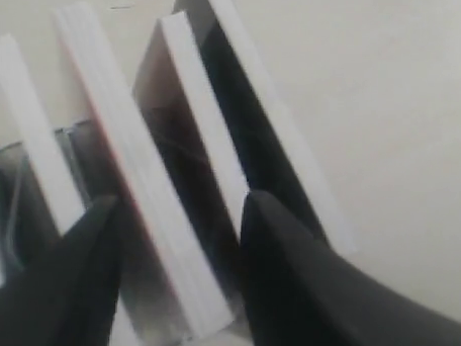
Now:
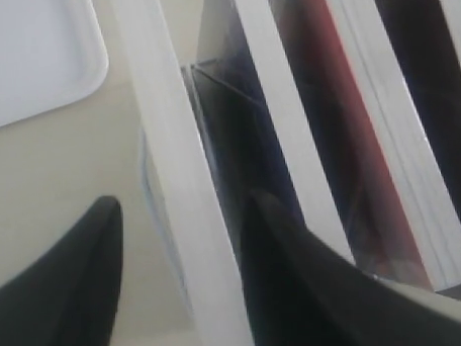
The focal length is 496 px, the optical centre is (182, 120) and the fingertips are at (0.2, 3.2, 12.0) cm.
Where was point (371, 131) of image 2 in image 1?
[139, 213]
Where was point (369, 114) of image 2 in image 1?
[135, 197]
